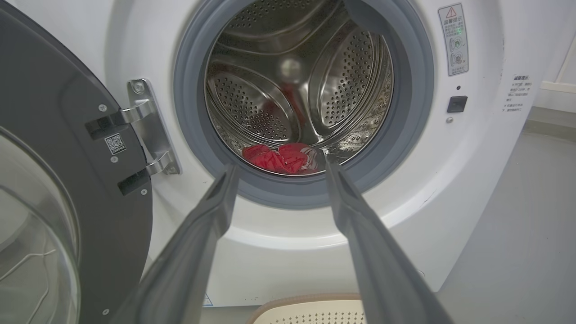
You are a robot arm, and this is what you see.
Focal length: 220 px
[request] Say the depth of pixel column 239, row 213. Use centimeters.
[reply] Its depth is about 39.2 cm.
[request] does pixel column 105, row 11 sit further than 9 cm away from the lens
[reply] yes
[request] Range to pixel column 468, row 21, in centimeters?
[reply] 24.3 cm from the camera.
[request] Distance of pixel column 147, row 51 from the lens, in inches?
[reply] Its depth is about 10.2 in.
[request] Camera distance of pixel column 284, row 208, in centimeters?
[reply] Its depth is about 38.5 cm.
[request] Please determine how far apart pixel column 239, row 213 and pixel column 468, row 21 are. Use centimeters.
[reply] Around 41.8 cm, point to point.
